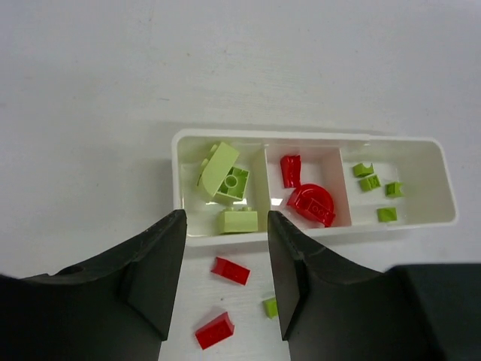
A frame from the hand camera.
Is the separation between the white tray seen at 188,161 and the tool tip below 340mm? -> Yep.
